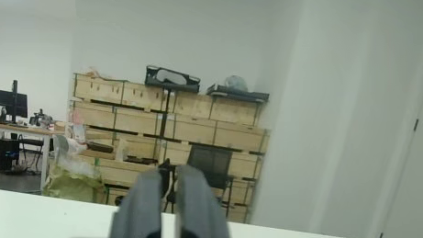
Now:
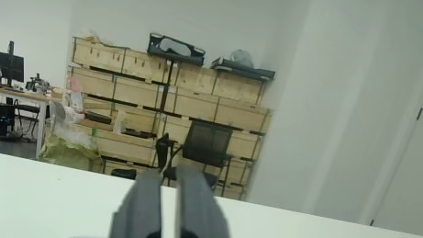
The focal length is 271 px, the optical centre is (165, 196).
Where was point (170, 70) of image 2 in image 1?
[167, 98]
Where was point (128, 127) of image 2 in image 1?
[129, 154]
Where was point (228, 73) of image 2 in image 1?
[224, 98]
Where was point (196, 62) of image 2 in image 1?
[192, 89]
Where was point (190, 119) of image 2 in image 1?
[190, 144]
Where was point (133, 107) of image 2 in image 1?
[134, 135]
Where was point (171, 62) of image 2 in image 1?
[168, 91]
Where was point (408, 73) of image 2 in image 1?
[400, 87]
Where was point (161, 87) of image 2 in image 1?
[160, 115]
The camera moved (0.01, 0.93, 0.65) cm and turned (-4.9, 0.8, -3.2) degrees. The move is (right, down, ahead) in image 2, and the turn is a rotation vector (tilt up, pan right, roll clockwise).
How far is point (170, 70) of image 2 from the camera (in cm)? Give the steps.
Same point in image 1: (167, 98)
Lens distortion: small
Without the rotation = (167, 98) rotated by (4.9, -0.8, 3.2) degrees = (170, 71)
Parallax in y = 71 - 70 = 1 px, too small to triangulate
Estimated depth ≈ 286.8 cm
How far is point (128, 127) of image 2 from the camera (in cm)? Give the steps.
Same point in image 1: (129, 154)
Lens distortion: small
Without the rotation = (129, 154) rotated by (4.9, -0.8, 3.2) degrees = (128, 128)
Parallax in y = 128 - 127 = 1 px, too small to triangulate
Estimated depth ≈ 301.2 cm
